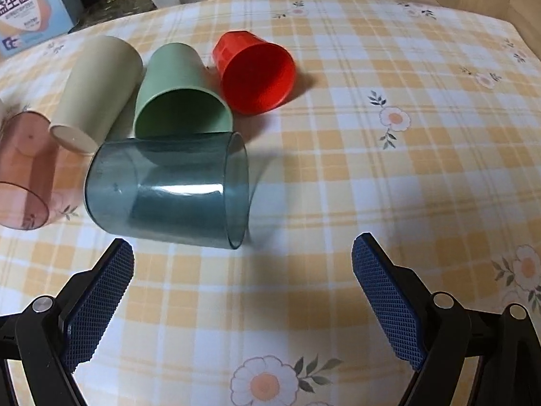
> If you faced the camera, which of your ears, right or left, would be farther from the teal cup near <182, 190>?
left
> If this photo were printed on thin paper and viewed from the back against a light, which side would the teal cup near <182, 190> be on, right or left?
right
